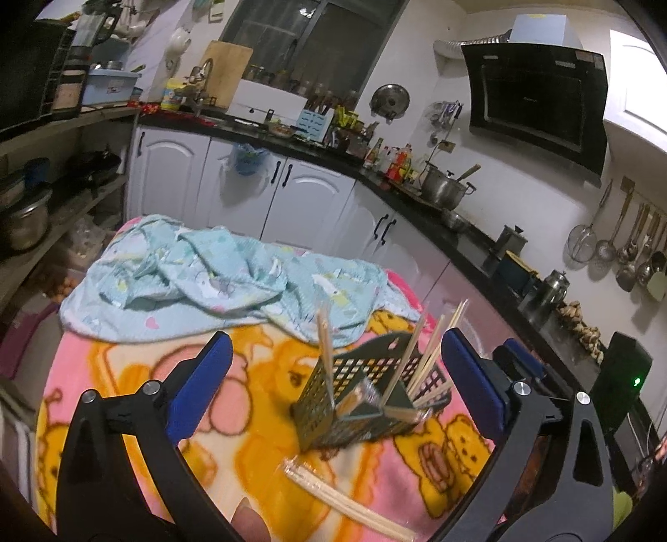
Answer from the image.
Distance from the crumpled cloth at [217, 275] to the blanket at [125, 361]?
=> About 22.3 centimetres
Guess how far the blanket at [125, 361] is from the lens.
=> About 24.1 centimetres
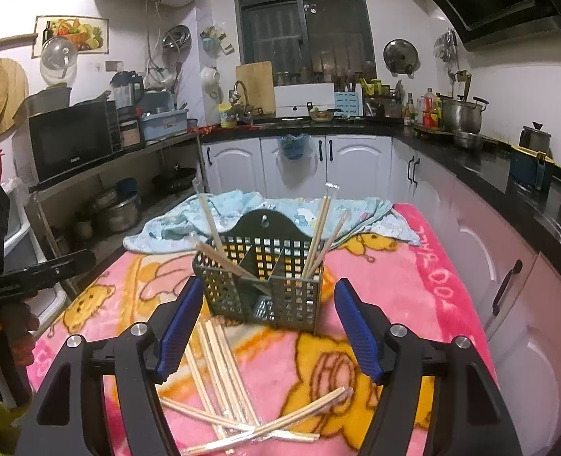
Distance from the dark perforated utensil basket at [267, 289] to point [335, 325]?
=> About 12.2 centimetres
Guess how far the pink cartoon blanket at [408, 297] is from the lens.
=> About 35.6 centimetres
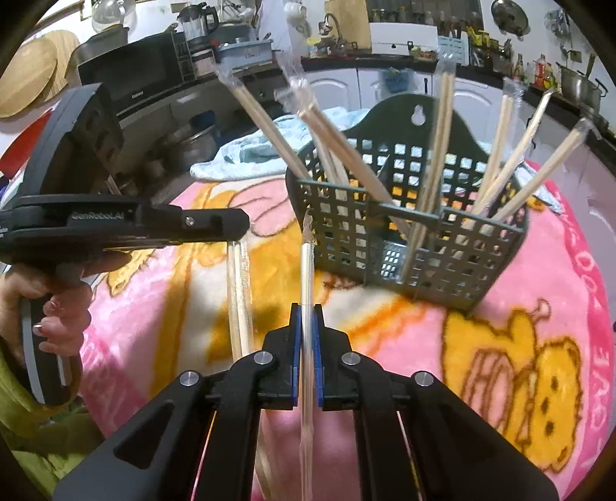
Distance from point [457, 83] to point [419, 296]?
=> About 125.9 centimetres
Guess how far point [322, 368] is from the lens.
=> About 7.5 centimetres
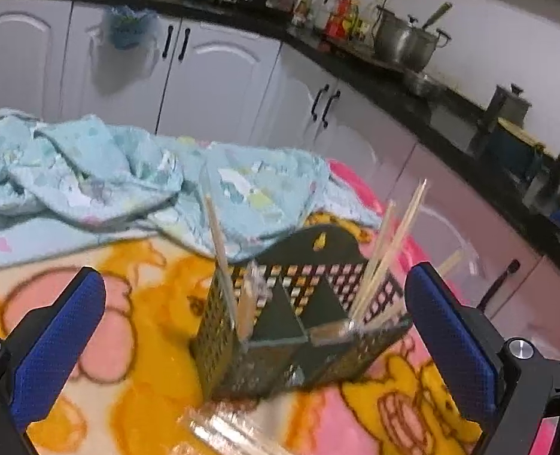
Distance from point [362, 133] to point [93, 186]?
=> About 72.3 centimetres
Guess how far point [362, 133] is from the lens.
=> About 94.5 centimetres
